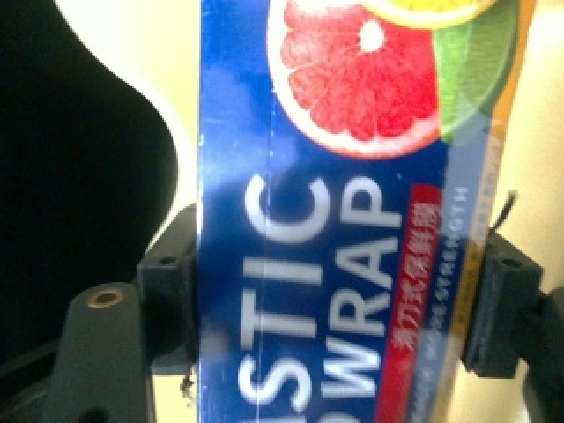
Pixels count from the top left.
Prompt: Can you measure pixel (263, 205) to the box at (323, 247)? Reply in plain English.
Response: I'd say 1.4 cm.

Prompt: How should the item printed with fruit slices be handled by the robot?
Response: It should be held with gentle, even pressure on its sides so that the packaging is not crushed.

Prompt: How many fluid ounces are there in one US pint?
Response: 16 fluid ounces

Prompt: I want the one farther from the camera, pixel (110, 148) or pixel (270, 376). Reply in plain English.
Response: The more distant is pixel (110, 148).

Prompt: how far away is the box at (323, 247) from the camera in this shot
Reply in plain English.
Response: Approximately 7.1 cm.

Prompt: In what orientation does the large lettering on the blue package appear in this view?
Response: The lettering is turned sideways, running from the bottom of the view towards the top.

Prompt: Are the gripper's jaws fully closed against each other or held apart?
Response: Held apart, on either side of the package

